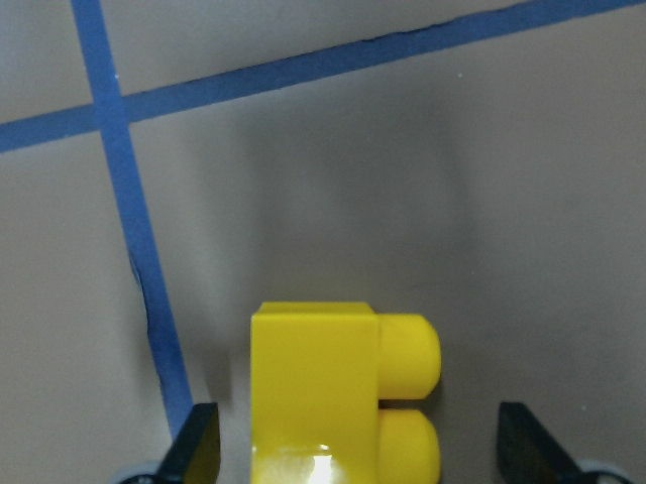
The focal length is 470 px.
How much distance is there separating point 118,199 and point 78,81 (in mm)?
45

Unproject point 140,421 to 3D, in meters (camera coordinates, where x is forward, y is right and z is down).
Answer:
(0.168, -0.066, 0.064)

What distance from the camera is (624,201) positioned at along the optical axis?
169 mm

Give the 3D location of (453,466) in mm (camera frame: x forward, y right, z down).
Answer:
(169, 46, 81)

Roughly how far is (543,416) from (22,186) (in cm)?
20.5

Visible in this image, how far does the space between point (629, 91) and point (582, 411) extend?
0.385 ft

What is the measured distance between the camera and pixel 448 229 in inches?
6.63

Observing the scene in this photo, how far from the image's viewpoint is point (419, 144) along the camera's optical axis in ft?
0.55

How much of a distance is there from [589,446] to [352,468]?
9.3 cm

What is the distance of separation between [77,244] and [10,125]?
0.05 m

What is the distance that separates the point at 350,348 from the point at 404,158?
72mm

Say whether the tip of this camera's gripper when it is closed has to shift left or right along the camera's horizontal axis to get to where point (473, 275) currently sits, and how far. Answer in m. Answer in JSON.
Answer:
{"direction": "right", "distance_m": 0.041}

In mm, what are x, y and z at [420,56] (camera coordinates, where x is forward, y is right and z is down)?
(168, 34, -67)

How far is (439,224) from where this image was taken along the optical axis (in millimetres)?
168

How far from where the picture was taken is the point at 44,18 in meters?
0.17

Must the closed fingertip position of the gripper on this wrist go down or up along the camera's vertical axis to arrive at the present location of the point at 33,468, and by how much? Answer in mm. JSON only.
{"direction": "down", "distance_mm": 24}

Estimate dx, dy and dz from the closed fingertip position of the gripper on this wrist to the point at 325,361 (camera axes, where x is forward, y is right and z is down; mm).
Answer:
(-23, -12, -23)

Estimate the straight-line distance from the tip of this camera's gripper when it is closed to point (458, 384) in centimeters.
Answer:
3.7

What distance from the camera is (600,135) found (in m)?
0.17

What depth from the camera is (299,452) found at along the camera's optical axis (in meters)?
0.14

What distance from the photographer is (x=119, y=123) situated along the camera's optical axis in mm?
167

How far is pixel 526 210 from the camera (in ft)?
0.55
